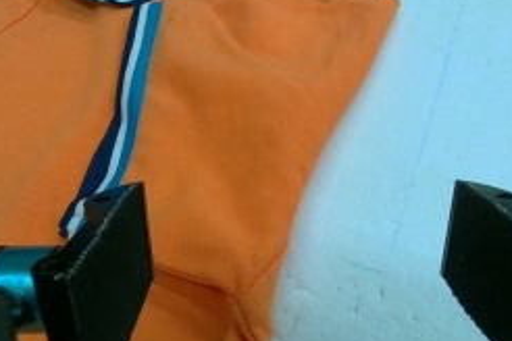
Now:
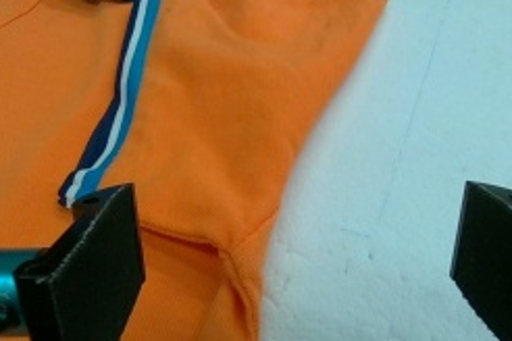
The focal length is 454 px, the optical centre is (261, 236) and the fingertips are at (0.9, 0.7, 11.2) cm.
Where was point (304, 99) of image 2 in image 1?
[312, 122]
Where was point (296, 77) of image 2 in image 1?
[304, 97]
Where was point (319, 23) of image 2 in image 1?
[328, 33]
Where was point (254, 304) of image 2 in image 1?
out of view
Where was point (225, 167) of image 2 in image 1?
[232, 200]
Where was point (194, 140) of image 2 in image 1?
[199, 169]
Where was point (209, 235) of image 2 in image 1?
[216, 279]
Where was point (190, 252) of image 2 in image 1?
[197, 291]
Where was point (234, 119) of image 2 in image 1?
[240, 145]
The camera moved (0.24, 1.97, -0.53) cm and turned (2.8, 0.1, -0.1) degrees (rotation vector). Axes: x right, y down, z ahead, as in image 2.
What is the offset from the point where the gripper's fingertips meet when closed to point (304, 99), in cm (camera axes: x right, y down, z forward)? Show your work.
In image 1: (312, 122)
Lens distortion: small
With the camera's turn undone = (312, 122) rotated by (-2.8, -0.1, 0.1) degrees = (311, 145)
Shift in y = 145 − 99 = 46 px
Pixels from centre = 145 − 236 = -91 px
Depth = (focal length × move down − pixels from centre × move ahead) ÷ shift = (454 × 1.97 − (-91) × (-0.53)) ÷ 46 = (894.38 − 48.23) ÷ 46 = 846.15 ÷ 46 = 18.4 cm
Right of the camera = (x − centre x) × depth ÷ focal length = (304 − 261) × 18.4 ÷ 454 = 1.7 cm
Down from the camera = (y − centre y) × depth ÷ focal length = (99 − 236) × 18.4 ÷ 454 = -5.6 cm
From the fingertips = (right, down, depth) − fingertips = (1.7, -5.6, 18.4) − (0.9, 0.7, 11.2) = (0.8, -6.3, 7.2) cm
Between the fingers? no
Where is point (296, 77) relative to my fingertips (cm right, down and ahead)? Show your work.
In image 1: (304, 97)
Lens distortion: small
With the camera's turn undone = (304, 97) rotated by (-2.8, -0.1, 0.1) degrees = (303, 121)
Shift in y = 121 − 77 = 44 px
Pixels from centre = 121 − 236 = -115 px
Depth = (focal length × move down − pixels from centre × move ahead) ÷ shift = (454 × 1.97 − (-115) × (-0.53)) ÷ 44 = (894.38 − 60.95) ÷ 44 = 833.43 ÷ 44 = 18.9 cm
Right of the camera = (x − centre x) × depth ÷ focal length = (296 − 261) × 18.9 ÷ 454 = 1.5 cm
Down from the camera = (y − centre y) × depth ÷ focal length = (77 − 236) × 18.9 ÷ 454 = -6.6 cm
From the fingertips = (right, down, depth) − fingertips = (1.5, -6.6, 18.9) − (0.9, 0.7, 11.2) = (0.6, -7.3, 7.7) cm
Between the fingers? no
